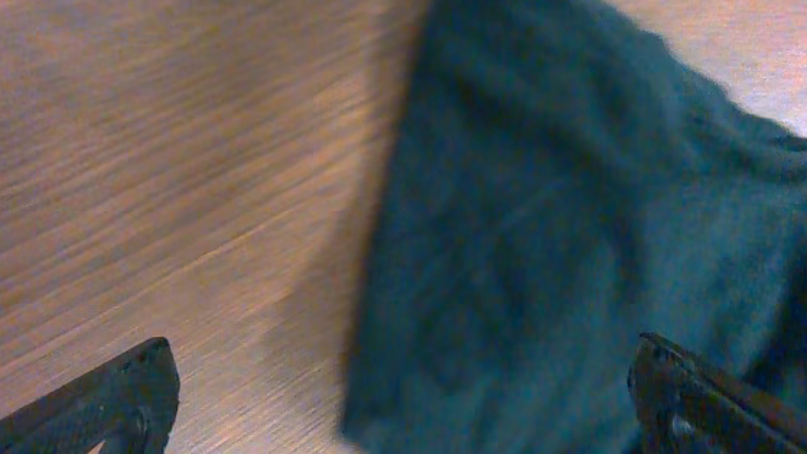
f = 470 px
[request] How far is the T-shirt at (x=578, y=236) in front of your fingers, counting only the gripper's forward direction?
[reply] 8.1 centimetres.
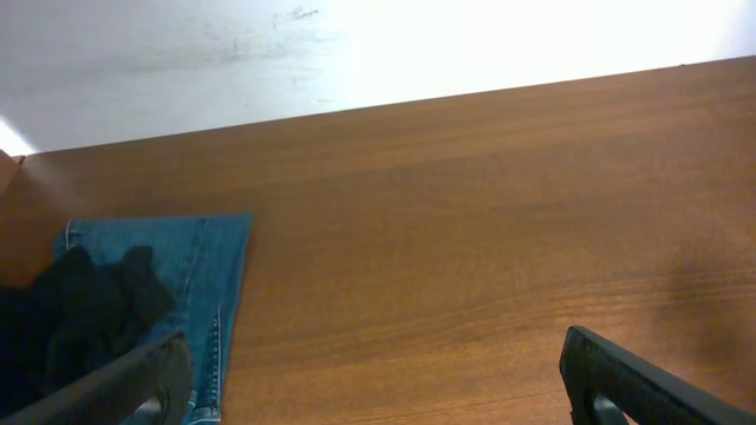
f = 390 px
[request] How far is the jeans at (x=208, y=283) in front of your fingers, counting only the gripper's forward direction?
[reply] 28.5 centimetres.
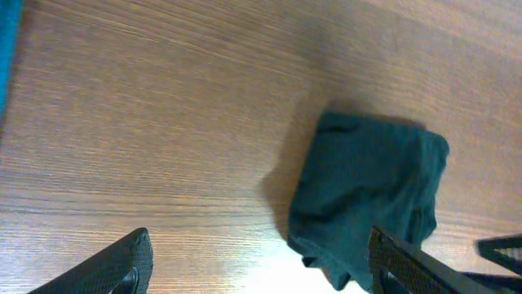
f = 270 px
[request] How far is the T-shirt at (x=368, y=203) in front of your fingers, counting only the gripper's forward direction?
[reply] 16.3 centimetres.
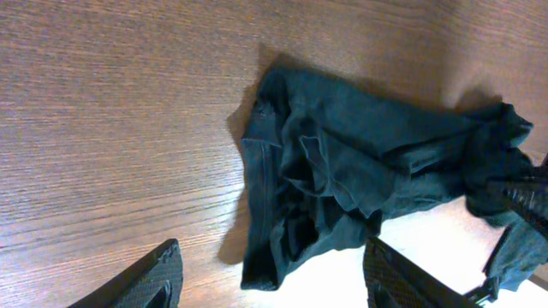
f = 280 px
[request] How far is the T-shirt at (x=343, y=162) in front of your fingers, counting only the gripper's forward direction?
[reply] 13.2 centimetres.
